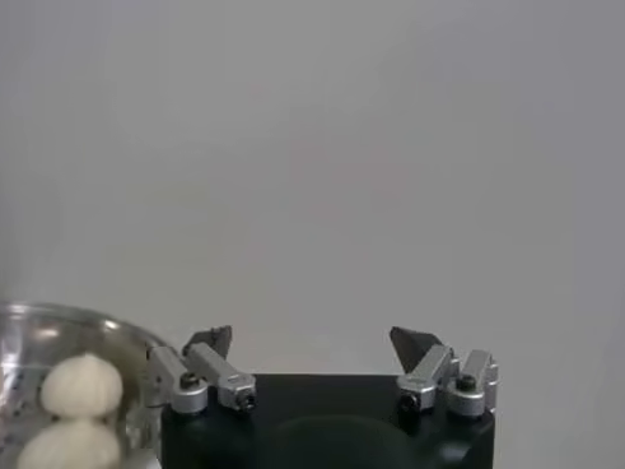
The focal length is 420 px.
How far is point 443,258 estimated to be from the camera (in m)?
0.48

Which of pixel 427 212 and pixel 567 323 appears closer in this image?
pixel 567 323

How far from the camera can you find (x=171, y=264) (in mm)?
642

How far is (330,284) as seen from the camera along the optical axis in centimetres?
54.3

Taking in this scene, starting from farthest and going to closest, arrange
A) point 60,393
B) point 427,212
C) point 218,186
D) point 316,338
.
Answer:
point 218,186, point 316,338, point 427,212, point 60,393

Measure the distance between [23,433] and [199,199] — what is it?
0.36 meters

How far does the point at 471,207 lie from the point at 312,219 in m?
0.20

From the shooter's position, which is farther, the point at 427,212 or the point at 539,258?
the point at 427,212

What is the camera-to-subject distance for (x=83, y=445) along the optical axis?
31.6cm

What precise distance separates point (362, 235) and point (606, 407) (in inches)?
11.82

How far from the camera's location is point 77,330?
1.519 ft

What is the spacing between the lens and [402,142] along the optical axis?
506 mm

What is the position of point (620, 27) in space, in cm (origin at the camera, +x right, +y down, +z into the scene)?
(29.7, -20.0, 41.5)

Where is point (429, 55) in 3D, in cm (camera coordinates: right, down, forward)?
(13.7, -21.0, 49.4)

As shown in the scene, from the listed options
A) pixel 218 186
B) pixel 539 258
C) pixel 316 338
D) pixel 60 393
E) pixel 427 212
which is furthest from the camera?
pixel 218 186

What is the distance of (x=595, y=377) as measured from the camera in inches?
16.48

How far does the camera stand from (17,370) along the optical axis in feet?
1.43

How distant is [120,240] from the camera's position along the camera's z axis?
663mm

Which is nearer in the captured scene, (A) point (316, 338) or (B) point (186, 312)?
(A) point (316, 338)

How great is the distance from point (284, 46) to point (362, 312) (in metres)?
0.38

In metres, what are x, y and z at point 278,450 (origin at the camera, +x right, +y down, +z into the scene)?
(-0.010, 0.064, 0.123)

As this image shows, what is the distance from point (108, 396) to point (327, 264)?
0.29 metres

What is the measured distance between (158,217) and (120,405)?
0.988 feet
